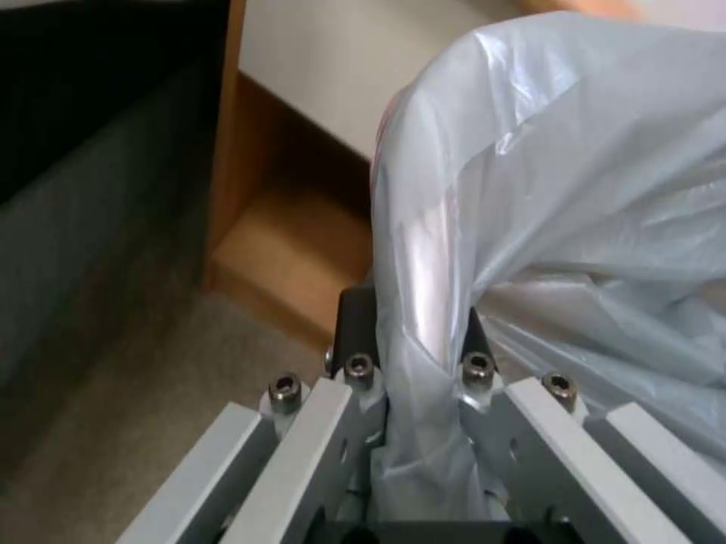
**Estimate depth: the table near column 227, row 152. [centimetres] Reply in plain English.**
The table near column 227, row 152 sits about 39.7cm away.

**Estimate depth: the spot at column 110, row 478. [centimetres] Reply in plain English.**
The spot at column 110, row 478 sits about 39.0cm away.

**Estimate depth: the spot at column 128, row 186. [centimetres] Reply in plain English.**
The spot at column 128, row 186 sits about 49.7cm away.

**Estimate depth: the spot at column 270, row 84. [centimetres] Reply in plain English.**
The spot at column 270, row 84 sits about 34.6cm away.

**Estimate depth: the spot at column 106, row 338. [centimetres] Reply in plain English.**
The spot at column 106, row 338 sits about 45.0cm away.

